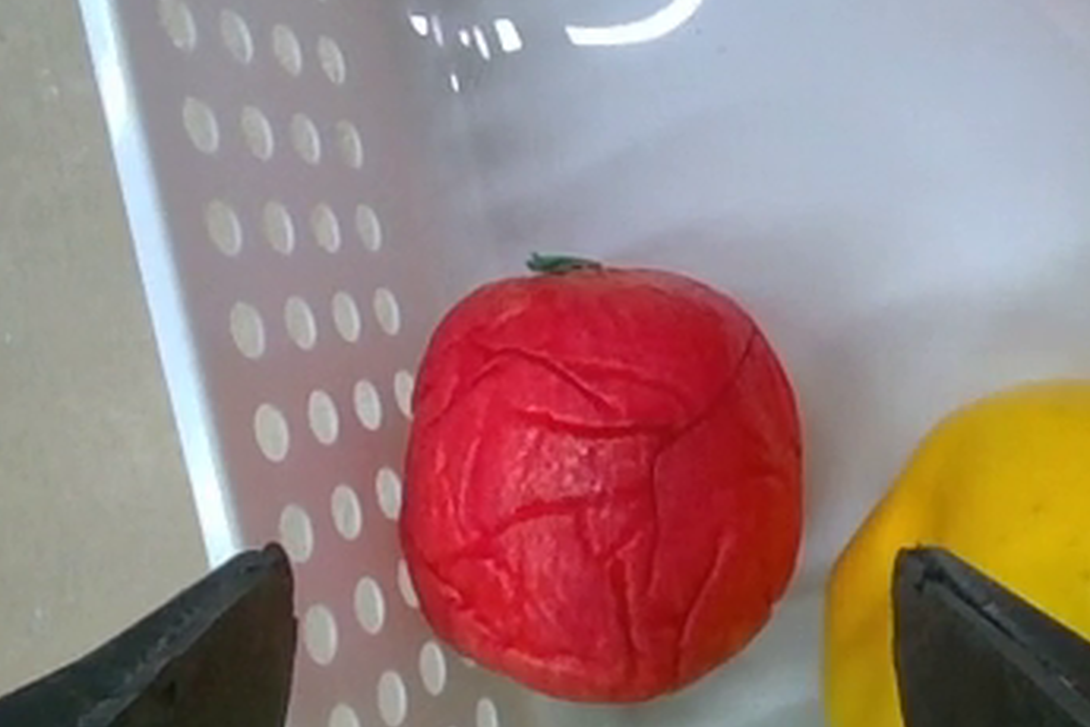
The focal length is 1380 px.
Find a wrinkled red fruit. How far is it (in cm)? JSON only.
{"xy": [605, 485], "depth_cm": 19.0}
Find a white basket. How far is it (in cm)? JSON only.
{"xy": [197, 4], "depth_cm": 19.9}
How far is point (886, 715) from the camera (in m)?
0.193
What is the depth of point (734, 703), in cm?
25.3
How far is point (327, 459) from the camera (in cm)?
20.8
